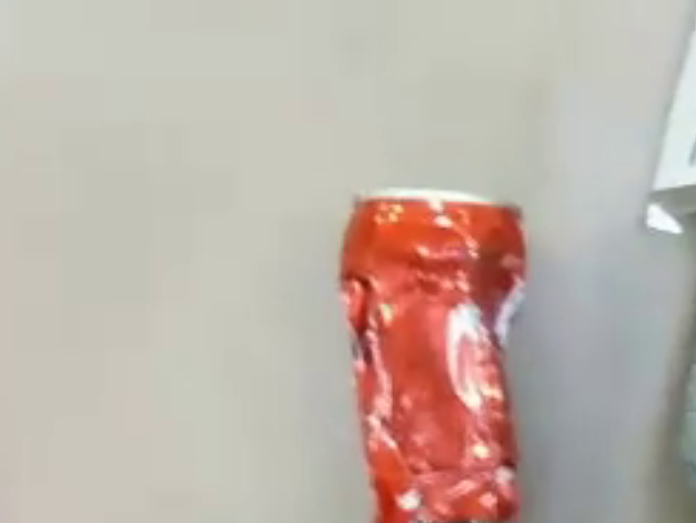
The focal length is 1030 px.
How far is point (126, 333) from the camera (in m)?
0.344
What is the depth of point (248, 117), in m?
0.342
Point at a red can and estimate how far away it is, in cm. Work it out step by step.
Location: (433, 262)
Edges: (361, 413), (509, 410)
Apparent size = √((509 − 361)² + (413 − 410)²) = 148 px
True size ≈ 4.2 cm
Depth = focal length × true size / apparent size = 1030 × 4.2 / 148 = 29.2 cm
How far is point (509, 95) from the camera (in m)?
0.329
